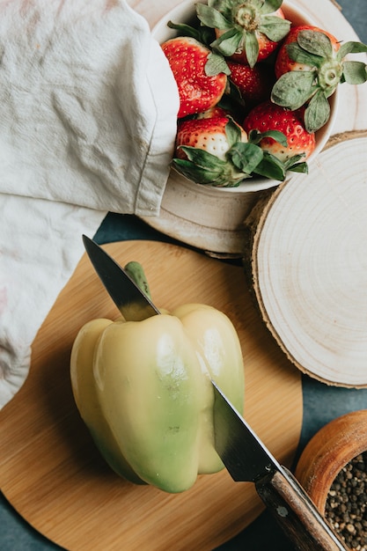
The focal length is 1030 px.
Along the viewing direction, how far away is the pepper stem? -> 53.9 centimeters.
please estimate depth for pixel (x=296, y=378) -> 56.5 centimeters.
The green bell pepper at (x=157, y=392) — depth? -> 49.8 centimeters.
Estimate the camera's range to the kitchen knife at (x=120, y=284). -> 52.5 centimeters.
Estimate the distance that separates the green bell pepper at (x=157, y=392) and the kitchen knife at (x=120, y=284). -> 6.2 centimeters.
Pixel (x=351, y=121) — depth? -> 55.3 centimeters.
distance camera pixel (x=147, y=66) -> 49.7 centimeters.
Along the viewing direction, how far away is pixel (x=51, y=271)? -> 54.5 centimeters.
